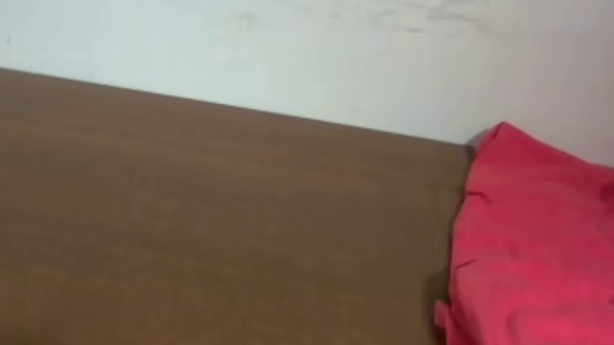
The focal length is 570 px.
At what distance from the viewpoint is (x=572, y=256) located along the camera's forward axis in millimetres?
449

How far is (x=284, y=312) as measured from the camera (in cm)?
36.1

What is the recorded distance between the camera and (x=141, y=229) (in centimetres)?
40.7

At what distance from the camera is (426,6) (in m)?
0.572

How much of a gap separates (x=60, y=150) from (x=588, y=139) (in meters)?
0.535

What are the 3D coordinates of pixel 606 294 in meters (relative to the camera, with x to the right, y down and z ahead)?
(0.197, 0.081, 0.399)

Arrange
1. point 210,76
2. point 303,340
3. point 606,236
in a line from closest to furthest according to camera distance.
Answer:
1. point 303,340
2. point 606,236
3. point 210,76

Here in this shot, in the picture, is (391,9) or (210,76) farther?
(210,76)

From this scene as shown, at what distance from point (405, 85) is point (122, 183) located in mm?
314

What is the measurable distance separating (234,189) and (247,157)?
58 mm

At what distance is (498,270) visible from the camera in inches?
15.58

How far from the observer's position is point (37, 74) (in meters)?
0.616

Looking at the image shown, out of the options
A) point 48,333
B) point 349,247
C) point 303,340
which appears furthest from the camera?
point 349,247

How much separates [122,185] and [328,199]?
0.172m

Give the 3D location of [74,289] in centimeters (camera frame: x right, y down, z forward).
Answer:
(-14.4, 7.3, 34.3)

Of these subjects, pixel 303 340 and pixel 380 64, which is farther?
pixel 380 64

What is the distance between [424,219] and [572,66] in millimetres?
246

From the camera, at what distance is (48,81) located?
23.92 inches

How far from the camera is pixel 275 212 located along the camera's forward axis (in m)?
0.459

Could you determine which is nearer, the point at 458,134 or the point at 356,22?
the point at 356,22

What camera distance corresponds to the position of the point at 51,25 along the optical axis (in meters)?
0.596

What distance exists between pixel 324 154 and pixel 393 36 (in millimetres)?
141

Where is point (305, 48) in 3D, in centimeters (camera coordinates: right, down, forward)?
(-0.3, -13.0, 59.7)
